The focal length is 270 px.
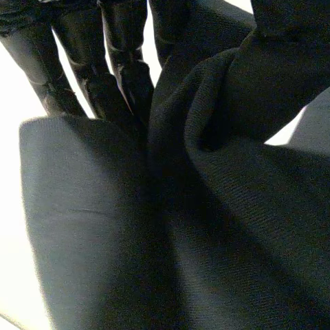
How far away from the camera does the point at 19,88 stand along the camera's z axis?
545 millimetres

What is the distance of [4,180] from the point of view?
1.830ft

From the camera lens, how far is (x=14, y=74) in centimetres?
54.0

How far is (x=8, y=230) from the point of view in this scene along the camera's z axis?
0.570 meters

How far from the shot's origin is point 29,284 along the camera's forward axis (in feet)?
1.943

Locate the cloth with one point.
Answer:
(251, 228)

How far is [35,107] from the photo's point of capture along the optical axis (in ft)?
1.815

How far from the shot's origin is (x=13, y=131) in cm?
55.1

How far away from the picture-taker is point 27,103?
551mm
